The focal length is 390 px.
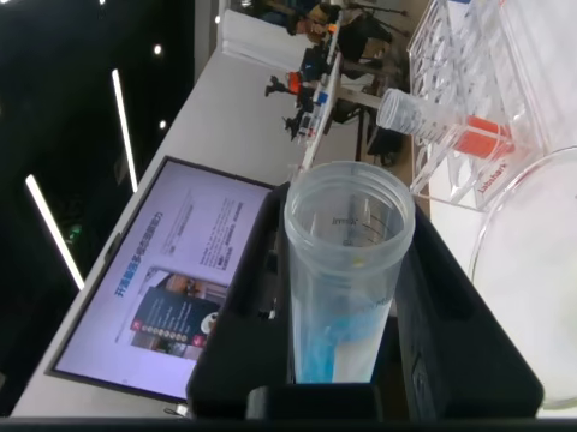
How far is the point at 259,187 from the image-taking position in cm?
353.7

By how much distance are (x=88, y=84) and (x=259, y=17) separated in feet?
6.231

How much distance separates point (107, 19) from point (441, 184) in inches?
184.39

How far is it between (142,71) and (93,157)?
4.012ft

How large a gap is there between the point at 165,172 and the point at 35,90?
1432 millimetres

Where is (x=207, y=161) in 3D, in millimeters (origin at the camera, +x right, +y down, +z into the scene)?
(-761, -517, 3709)

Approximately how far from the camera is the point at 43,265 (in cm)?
392.2

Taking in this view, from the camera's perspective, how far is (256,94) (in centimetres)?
429.9

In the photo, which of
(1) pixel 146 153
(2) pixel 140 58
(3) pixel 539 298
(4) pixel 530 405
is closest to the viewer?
(4) pixel 530 405

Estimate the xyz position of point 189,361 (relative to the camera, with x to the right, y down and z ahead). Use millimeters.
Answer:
(-664, 984, 2641)

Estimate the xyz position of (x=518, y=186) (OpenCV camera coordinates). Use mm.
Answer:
(185, -24, 302)

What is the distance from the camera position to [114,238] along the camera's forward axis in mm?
3048

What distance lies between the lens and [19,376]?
3.890m

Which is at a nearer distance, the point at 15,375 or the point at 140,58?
the point at 15,375

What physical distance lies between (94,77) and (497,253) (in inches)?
181.95

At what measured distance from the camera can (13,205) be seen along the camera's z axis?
3.559 m

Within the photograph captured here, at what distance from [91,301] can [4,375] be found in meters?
1.855

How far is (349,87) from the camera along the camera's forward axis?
11.482ft

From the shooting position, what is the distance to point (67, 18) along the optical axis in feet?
12.254

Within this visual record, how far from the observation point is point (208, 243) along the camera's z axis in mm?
3146

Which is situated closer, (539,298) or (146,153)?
(539,298)

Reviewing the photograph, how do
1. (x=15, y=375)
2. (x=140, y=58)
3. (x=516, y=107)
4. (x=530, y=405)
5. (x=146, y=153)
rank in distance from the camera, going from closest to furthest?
(x=530, y=405), (x=516, y=107), (x=15, y=375), (x=140, y=58), (x=146, y=153)
